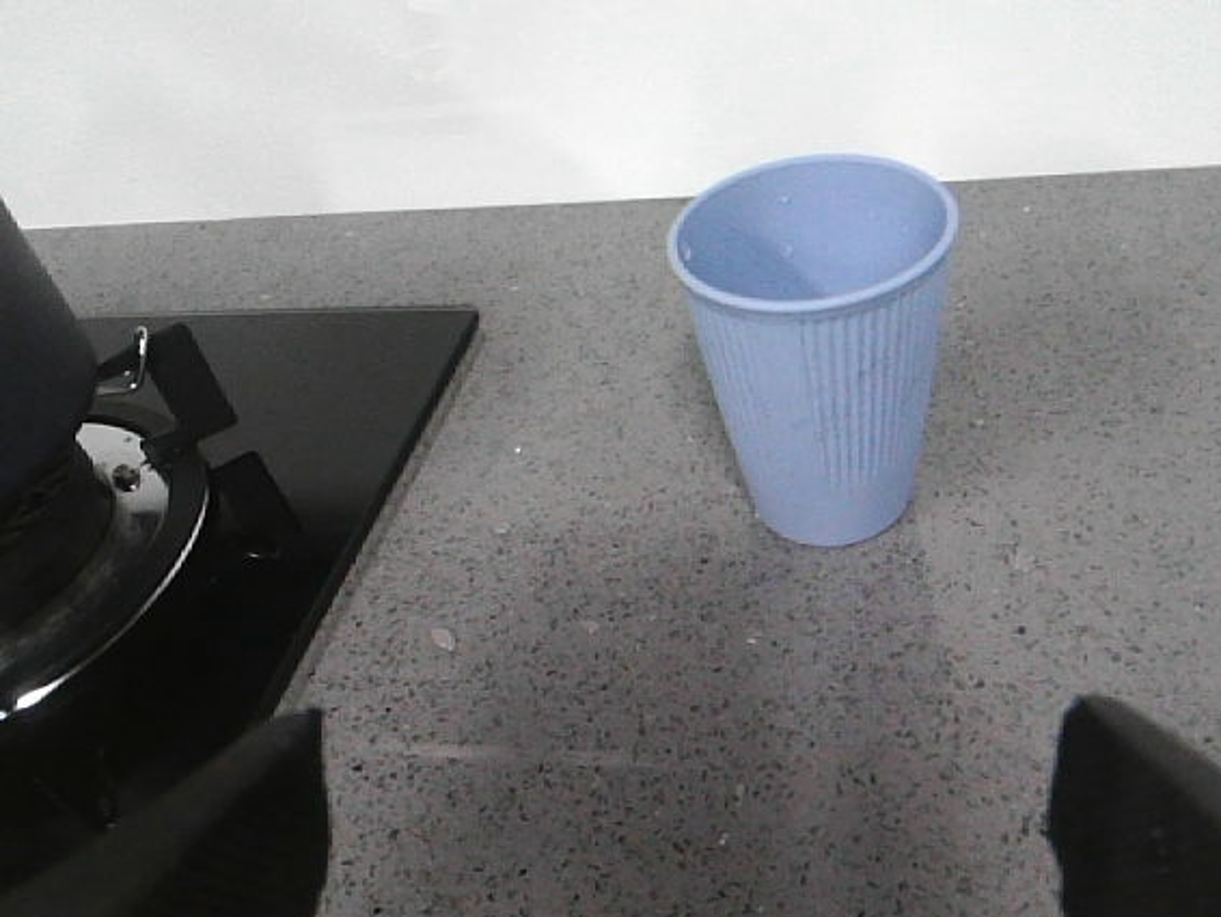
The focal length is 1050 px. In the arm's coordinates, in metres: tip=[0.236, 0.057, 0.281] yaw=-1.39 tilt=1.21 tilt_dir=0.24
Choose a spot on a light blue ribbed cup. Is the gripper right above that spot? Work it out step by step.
Light blue ribbed cup: pixel (807, 259)
Going straight down, the gripper lands: below the image
Gap right in the image: about 0.028 m
Gap up in the image: about 0.240 m
Image right, in the arm's axes = (cos(yaw), sin(yaw)) = (cos(-1.39), sin(-1.39)) = (0.180, -0.984)
Image up, in the arm's axes = (-sin(yaw), cos(yaw)) = (0.984, 0.180)
Move = gap right * image right + gap up * image up = 0.028 * (0.180, -0.984) + 0.240 * (0.984, 0.180) = (0.241, 0.016) m
New position = tip + move = (0.236, 0.057) + (0.241, 0.016) = (0.477, 0.073) m
Length of the move = sqrt(0.241^2 + 0.016^2) = 0.242 m
Lined up (within 0.02 m)? 0.242 >= 0.02, so no
